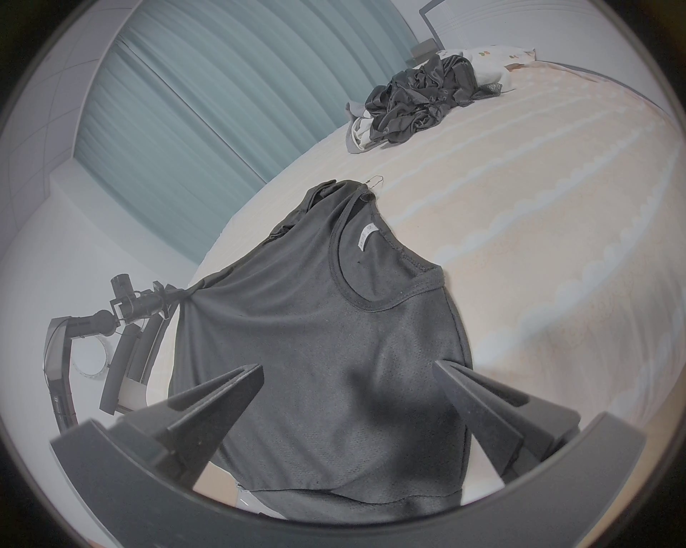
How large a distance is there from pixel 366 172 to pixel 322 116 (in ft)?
4.401

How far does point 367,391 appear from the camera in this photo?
0.362ft

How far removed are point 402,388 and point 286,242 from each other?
276 mm

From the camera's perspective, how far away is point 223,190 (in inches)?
60.28

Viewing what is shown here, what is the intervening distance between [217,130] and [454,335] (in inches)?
76.67

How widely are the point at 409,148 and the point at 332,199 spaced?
0.166 meters

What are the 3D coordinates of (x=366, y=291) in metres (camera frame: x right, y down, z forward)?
(0.021, 0.016, 0.162)

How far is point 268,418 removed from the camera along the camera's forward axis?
0.131m

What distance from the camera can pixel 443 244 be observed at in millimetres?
144

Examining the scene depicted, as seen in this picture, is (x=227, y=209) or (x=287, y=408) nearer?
(x=287, y=408)

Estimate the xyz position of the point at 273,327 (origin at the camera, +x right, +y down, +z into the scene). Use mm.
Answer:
(-76, 58, 191)

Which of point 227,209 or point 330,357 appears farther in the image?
point 227,209

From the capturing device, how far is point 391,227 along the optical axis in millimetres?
193

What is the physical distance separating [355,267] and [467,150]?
0.216 m

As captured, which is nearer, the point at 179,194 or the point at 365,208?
the point at 365,208

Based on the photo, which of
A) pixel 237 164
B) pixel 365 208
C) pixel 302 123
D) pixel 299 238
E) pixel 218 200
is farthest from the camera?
pixel 218 200

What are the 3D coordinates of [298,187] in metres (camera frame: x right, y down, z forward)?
(-0.137, -0.265, 0.532)

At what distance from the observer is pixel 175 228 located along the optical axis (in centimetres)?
174.6

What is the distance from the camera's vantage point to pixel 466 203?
0.491 feet

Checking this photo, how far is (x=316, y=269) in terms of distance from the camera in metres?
0.220

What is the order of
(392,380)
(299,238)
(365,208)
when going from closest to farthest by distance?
(392,380)
(365,208)
(299,238)

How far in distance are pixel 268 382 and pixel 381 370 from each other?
111 millimetres

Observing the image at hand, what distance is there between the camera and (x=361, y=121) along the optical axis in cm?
35.2
